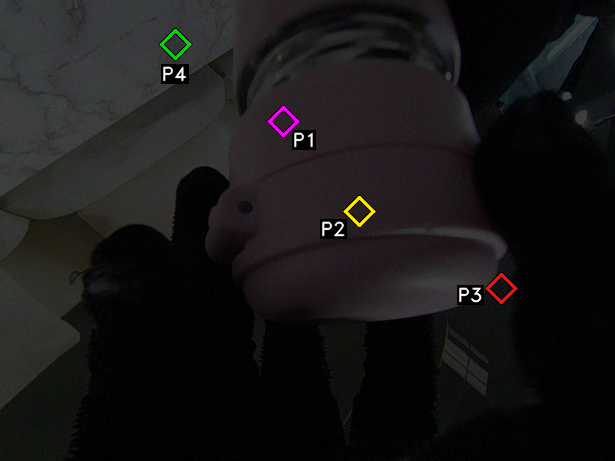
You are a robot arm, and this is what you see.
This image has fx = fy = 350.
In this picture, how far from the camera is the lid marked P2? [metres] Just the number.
0.07
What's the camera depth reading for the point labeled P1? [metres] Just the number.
0.08
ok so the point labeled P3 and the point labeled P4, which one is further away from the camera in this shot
point labeled P3
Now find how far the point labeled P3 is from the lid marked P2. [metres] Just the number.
0.98
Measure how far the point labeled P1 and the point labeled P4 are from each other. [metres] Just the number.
0.41
